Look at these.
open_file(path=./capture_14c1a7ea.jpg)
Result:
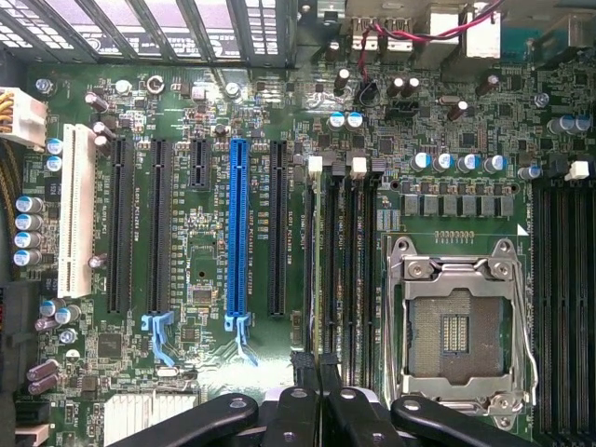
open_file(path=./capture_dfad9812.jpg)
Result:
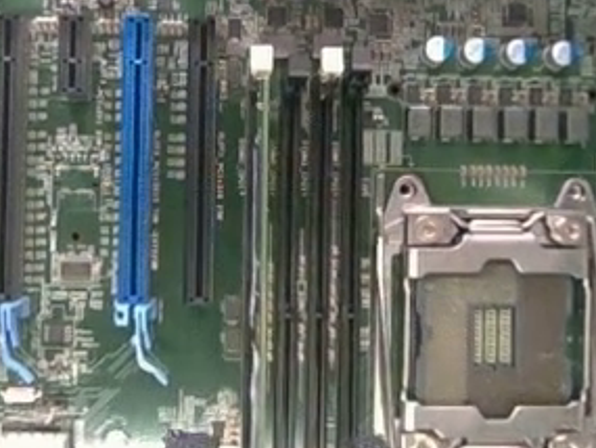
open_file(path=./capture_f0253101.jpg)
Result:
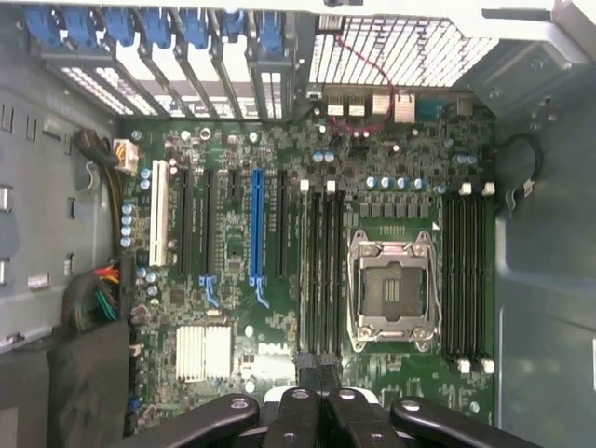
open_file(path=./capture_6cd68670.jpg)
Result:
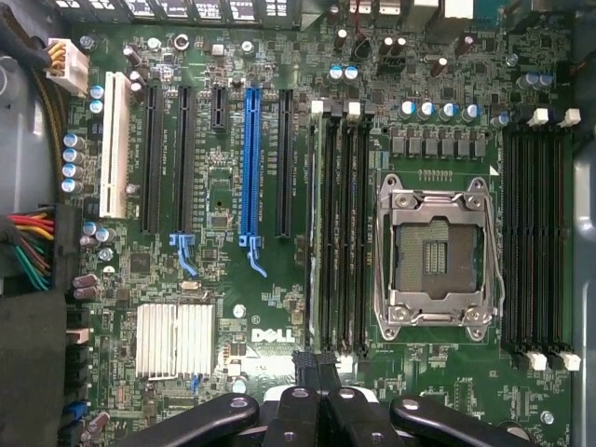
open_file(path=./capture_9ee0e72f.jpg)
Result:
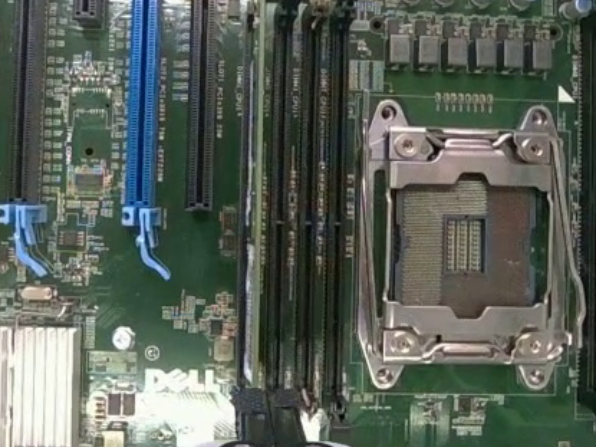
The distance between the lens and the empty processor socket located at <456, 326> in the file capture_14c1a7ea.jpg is nineteen centimetres.
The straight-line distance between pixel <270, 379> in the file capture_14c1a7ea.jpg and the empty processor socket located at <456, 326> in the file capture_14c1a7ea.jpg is ten centimetres.
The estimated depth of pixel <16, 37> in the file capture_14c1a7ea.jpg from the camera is seventeen centimetres.
